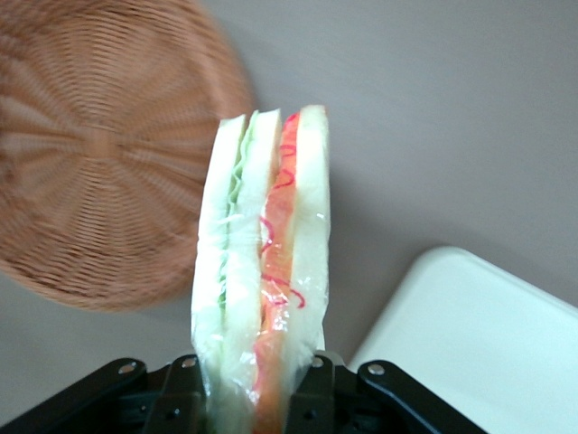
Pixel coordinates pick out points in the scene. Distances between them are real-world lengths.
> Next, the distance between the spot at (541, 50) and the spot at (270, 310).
Approximately 31.1 centimetres
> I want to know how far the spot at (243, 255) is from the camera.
Approximately 11.1 centimetres
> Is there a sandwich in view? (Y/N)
Y
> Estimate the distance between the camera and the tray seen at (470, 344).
Approximately 33.4 centimetres
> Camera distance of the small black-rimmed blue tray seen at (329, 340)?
Not visible
